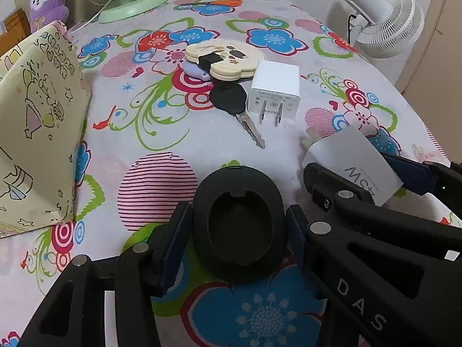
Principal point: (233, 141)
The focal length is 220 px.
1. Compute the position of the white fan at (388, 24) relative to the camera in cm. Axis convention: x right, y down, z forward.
(45.2, -38.0, 44.3)
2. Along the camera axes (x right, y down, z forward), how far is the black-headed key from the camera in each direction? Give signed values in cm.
(-0.8, -4.6, 17.9)
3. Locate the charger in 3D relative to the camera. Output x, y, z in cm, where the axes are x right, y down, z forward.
(2.7, -4.3, 15.6)
